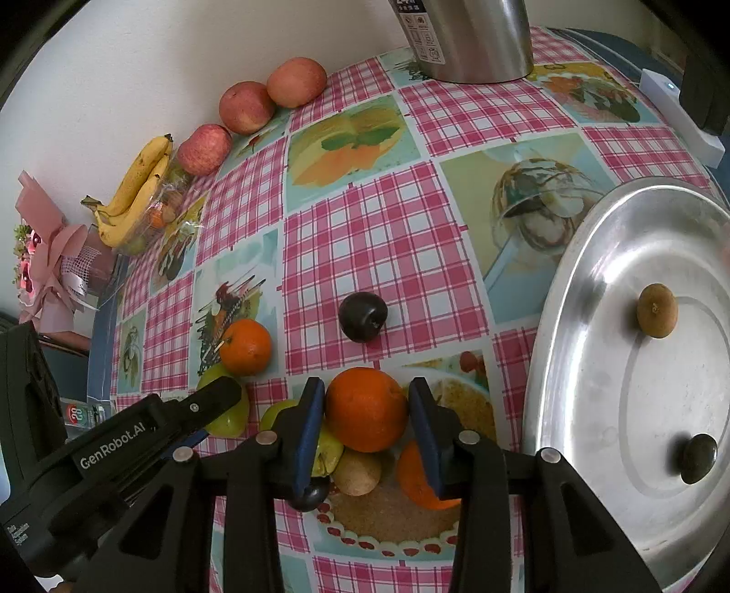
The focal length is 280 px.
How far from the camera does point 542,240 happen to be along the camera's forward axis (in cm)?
12.7

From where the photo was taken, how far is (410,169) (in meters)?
0.174

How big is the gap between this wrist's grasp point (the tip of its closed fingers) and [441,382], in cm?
3.8

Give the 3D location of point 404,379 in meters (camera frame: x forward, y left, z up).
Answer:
(0.141, -0.021, -0.034)

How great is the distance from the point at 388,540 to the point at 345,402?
0.091m

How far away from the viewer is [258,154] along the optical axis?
0.267 m

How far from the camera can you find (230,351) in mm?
160

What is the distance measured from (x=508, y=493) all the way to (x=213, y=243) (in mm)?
299

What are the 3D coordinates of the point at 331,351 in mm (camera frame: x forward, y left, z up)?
(163, 19, -22)

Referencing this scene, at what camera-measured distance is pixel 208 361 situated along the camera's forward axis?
20.9 cm

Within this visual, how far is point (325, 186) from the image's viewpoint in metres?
0.202

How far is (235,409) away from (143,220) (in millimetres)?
347

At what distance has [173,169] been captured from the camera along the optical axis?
30.2 centimetres

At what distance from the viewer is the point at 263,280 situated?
0.667 ft

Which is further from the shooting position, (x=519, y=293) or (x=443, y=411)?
(x=519, y=293)

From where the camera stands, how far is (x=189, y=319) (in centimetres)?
23.8

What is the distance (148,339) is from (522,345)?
1.251 ft

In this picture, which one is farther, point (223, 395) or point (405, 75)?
point (405, 75)

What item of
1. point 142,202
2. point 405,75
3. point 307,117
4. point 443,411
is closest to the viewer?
point 443,411

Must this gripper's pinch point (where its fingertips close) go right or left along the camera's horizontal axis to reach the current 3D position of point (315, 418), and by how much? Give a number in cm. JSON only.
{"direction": "left", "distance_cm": 1.9}

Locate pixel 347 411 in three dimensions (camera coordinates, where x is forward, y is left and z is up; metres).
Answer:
(0.110, 0.007, -0.040)

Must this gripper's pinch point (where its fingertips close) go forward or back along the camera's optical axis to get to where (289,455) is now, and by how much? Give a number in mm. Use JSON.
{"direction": "back", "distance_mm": 57}

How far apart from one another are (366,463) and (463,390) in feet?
0.193

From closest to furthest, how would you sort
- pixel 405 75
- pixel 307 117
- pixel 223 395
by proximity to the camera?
pixel 223 395, pixel 405 75, pixel 307 117

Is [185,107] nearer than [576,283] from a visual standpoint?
No

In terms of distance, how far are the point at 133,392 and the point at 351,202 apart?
0.361 m

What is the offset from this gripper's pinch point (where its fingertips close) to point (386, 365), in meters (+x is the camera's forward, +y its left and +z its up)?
(0.018, -0.011, 0.009)
